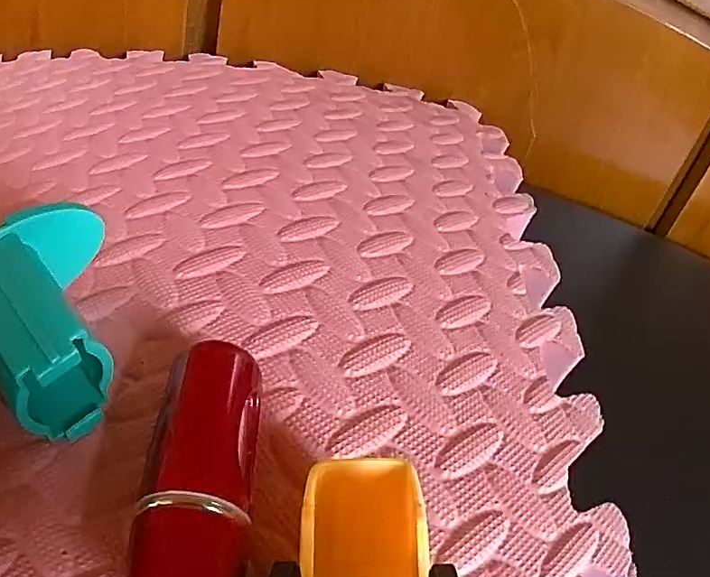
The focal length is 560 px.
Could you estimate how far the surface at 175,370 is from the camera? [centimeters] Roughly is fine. Around 14cm.
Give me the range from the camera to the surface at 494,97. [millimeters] It's roughly 386mm from the lens.
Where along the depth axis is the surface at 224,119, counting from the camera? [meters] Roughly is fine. The surface at 224,119 sits about 0.29m away.
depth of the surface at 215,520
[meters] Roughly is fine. Roughly 0.10m.
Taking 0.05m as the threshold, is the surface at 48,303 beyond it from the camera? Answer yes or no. Yes
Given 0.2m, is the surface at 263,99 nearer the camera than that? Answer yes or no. No
